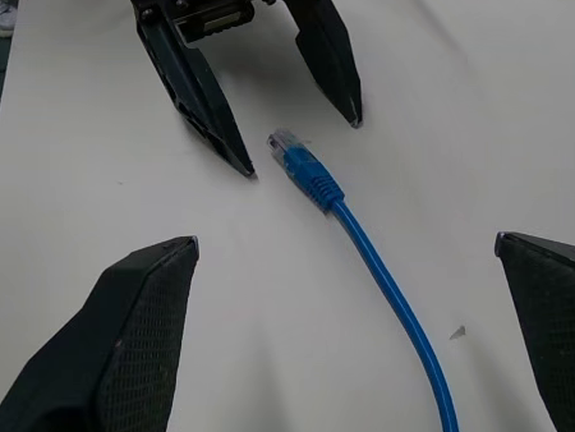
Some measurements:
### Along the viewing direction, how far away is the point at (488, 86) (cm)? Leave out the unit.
24.1

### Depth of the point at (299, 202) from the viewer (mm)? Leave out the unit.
204

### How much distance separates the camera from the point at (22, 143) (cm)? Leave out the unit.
22.9

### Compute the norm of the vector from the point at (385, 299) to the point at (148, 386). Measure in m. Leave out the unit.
0.122

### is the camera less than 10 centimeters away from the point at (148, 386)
yes

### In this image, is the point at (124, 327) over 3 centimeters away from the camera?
yes

